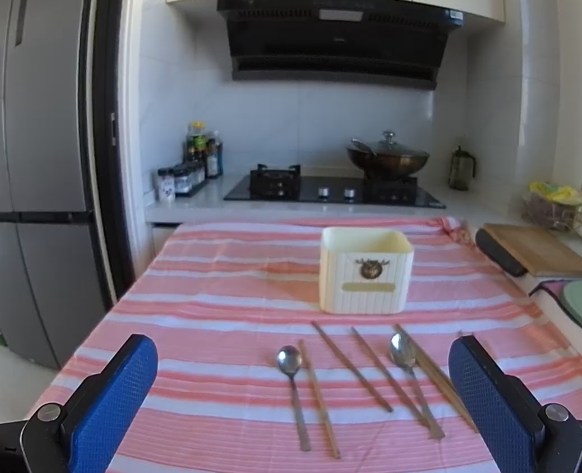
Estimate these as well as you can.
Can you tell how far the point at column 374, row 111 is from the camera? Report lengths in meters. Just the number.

1.453

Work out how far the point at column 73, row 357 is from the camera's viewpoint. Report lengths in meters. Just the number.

0.461

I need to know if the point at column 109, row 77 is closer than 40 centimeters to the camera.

no

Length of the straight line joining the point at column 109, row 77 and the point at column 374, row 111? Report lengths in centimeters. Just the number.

109.8

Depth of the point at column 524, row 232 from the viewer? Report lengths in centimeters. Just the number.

82.2

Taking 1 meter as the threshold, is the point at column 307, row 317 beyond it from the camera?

no

